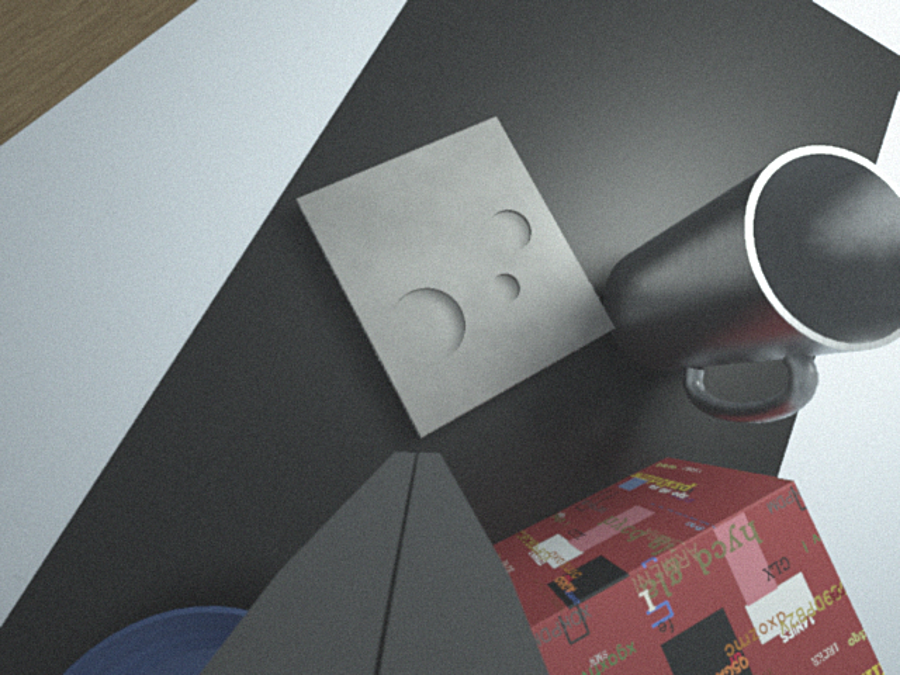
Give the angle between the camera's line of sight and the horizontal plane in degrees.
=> 78
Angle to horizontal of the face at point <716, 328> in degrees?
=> 89
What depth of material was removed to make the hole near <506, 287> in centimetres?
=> 0.4
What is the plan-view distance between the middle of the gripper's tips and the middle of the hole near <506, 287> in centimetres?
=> 10.4
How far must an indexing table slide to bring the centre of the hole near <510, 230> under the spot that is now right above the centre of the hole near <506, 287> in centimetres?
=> 3.5
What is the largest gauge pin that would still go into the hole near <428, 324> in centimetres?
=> 4.2
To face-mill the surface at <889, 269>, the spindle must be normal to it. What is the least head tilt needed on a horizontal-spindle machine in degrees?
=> 1
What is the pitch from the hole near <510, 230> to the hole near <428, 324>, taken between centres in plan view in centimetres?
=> 7.5
